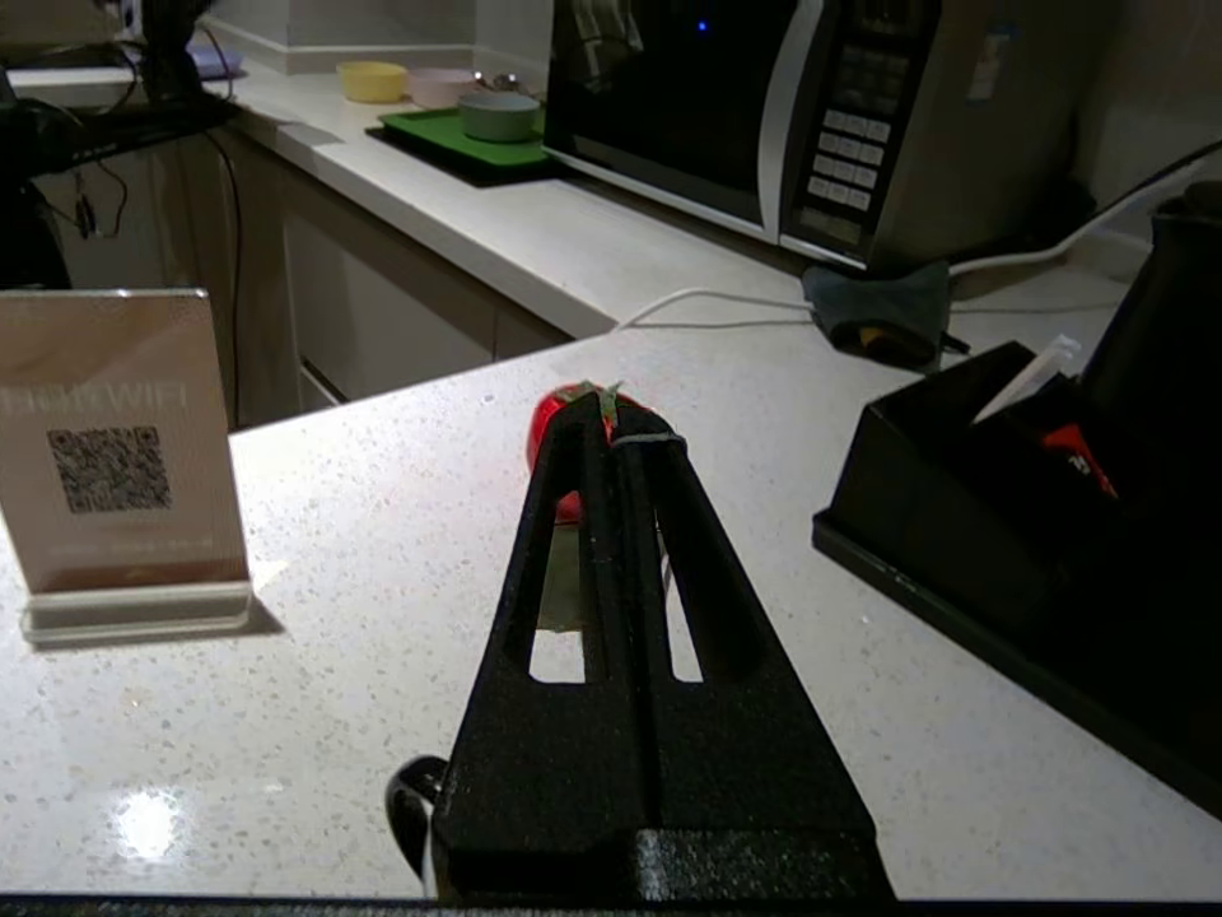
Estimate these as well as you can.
In this picture, how far from the camera is the QR sign at (107,460)?
a: 0.081 metres
b: 0.358 metres
c: 0.170 metres
d: 0.039 metres
=> b
Could you tell me whether the QR sign at (107,460) would fit into a gap 0.033 metres wide?
a: No
b: Yes
=> a
If I drew a straight line from the QR sign at (107,460) to the microwave at (848,125), how long would it be?
a: 0.670 metres
b: 1.068 metres
c: 1.702 metres
=> a
